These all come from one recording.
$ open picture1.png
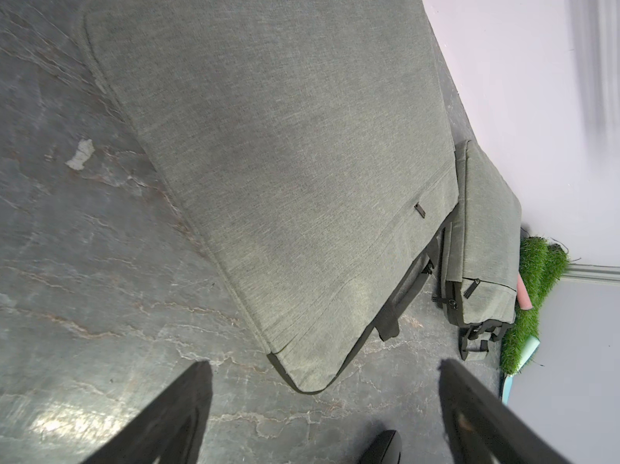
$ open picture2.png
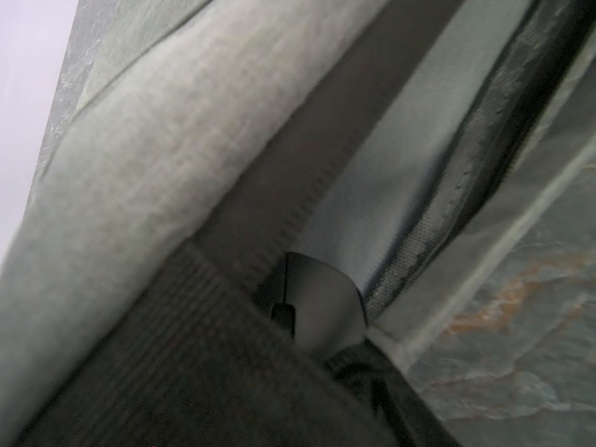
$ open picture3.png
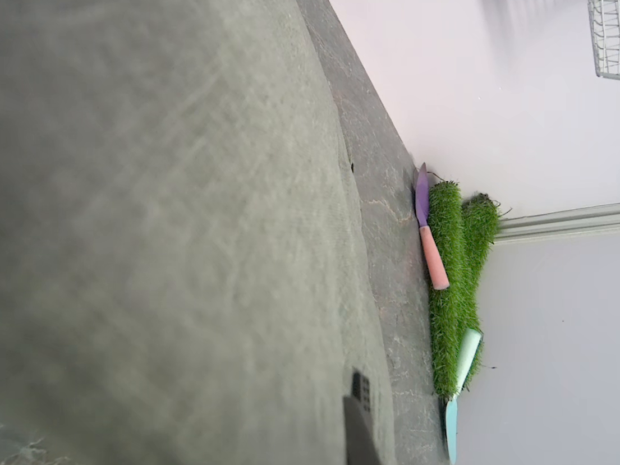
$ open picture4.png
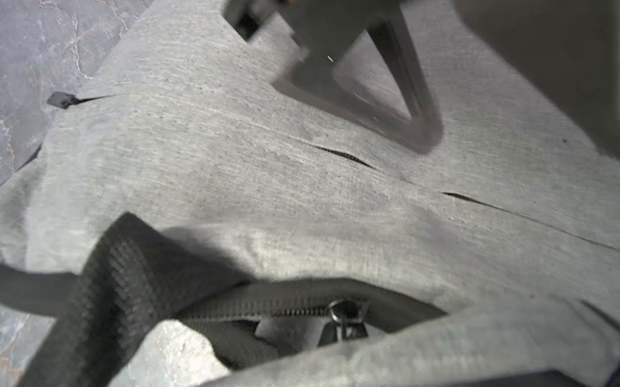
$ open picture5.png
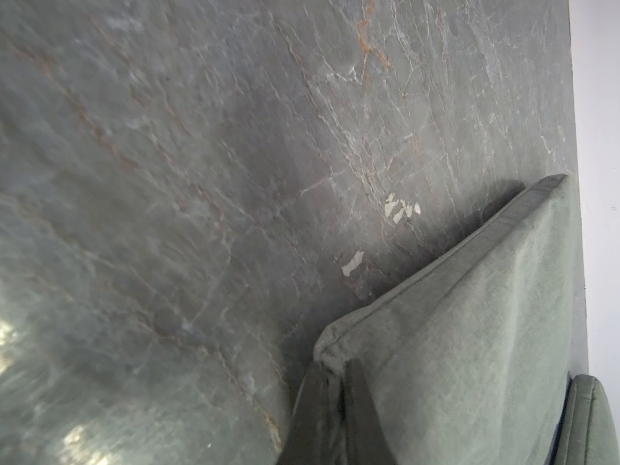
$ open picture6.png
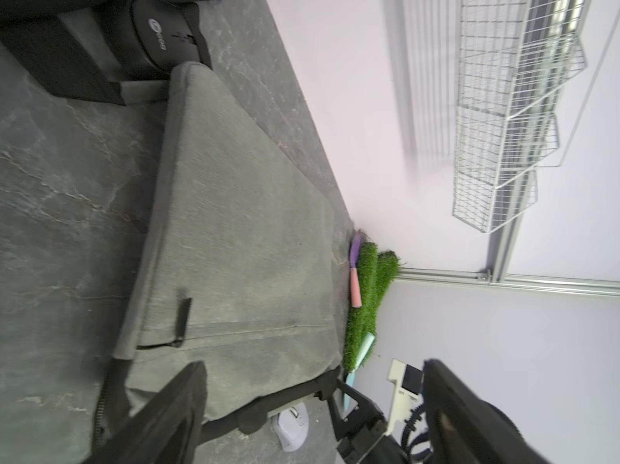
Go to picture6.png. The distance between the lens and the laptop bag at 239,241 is 24.7cm.
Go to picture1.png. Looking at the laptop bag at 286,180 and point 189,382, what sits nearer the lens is point 189,382.
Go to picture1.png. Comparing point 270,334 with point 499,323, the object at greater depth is point 499,323.
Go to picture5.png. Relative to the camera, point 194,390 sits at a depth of 11.8cm.
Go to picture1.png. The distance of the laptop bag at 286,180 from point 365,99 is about 12.7cm.
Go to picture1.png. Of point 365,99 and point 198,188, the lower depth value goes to point 198,188.
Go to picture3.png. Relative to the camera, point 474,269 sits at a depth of 79.4cm.
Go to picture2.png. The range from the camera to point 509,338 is 10.6cm.
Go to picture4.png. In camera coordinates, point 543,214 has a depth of 13.7cm.
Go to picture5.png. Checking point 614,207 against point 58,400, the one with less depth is point 58,400.
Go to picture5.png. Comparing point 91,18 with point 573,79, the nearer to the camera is point 91,18.
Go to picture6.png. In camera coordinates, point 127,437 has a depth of 6.2cm.
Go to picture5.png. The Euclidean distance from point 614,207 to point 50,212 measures 66.7cm.
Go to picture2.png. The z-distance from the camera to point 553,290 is 10.3cm.
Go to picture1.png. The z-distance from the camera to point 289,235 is 19.9cm.
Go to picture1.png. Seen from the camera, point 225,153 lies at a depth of 17.3cm.
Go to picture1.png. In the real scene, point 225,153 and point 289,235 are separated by 7.0cm, point to point.
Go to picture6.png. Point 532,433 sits 62.5cm from the camera.
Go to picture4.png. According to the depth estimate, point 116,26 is 28.0cm from the camera.
